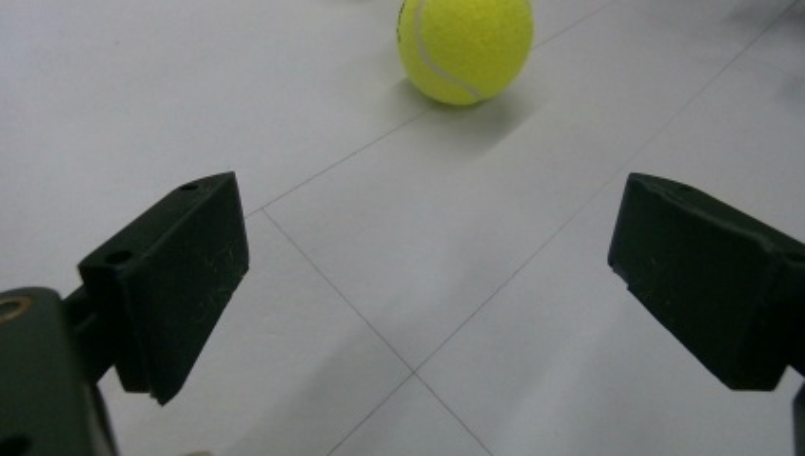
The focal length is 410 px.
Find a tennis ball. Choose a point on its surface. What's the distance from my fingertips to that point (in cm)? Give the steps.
Where the fingertips would meet: at (420, 210), depth ≈ 10.8 cm
Tennis ball: at (462, 37), depth ≈ 17.8 cm
Ahead = object depth − fingertip depth = 17.8 − 10.8 = 7.0 cm
Right of the fingertips ≈ 2.1 cm
Down from the fingertips ≈ -7.8 cm
Total distance = √(ahead² + right² + down²) = √(7.0² + 2.1² + (-7.8)²) = 10.7 cm
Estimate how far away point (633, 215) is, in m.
0.088
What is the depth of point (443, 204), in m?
0.181
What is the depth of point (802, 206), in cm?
19.5
